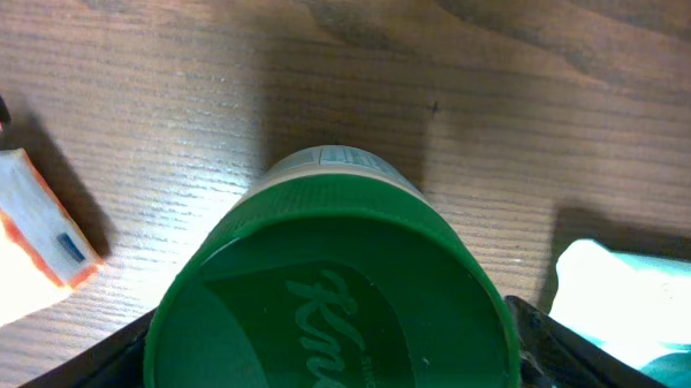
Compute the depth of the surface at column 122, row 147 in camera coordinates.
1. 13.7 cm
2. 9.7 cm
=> 1
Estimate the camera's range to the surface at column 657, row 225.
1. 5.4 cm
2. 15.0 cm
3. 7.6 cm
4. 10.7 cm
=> 2
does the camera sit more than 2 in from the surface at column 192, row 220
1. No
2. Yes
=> 2
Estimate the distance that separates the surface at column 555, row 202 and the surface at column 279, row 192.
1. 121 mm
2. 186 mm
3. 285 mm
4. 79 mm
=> 1
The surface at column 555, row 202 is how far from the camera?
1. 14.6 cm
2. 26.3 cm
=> 1
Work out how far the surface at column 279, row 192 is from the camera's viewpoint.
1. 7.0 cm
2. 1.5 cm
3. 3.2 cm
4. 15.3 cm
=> 1
